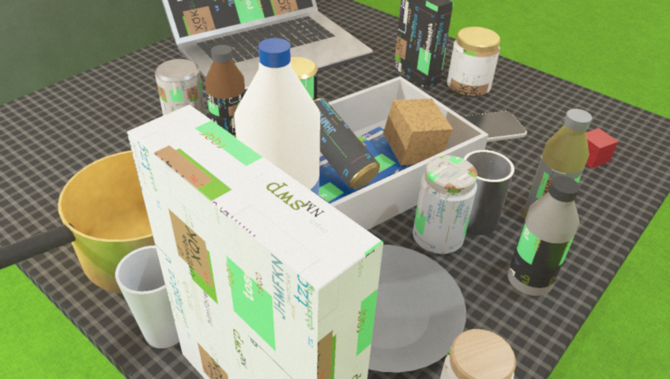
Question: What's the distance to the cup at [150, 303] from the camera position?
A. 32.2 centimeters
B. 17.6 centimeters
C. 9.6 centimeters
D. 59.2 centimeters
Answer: D. 59.2 centimeters

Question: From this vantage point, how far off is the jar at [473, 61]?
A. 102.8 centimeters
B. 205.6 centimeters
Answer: A. 102.8 centimeters

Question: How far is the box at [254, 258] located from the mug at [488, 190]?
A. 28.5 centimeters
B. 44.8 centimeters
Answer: B. 44.8 centimeters

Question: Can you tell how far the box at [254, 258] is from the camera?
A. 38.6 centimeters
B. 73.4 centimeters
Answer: A. 38.6 centimeters

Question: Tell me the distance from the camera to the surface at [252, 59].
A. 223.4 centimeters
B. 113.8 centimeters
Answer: B. 113.8 centimeters

